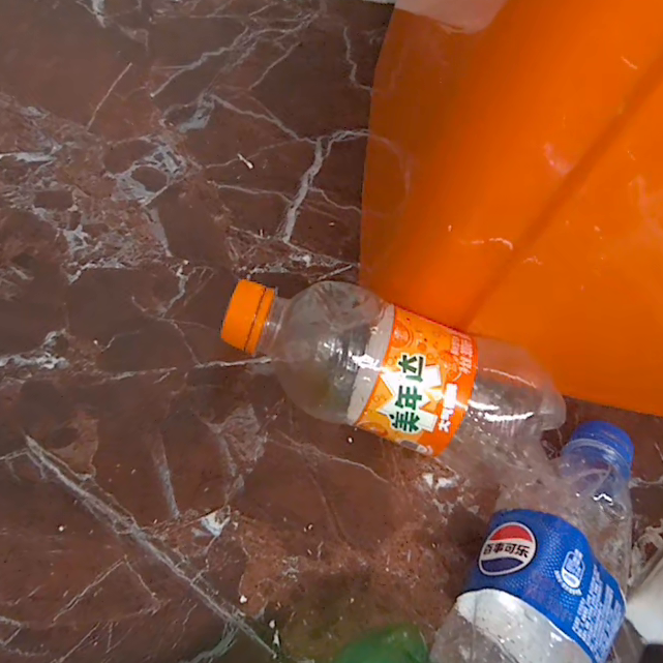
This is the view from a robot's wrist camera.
To close the gap between the blue cap at (594, 432) and the orange-label bottle at (422, 385) by moving only the blue cap at (594, 432), which way should the arm slide it in the image, right or left?
Left.
Moving from the blue cap at (594, 432) to the orange-label bottle at (422, 385), does the horizontal pixel coordinate increase?
No.
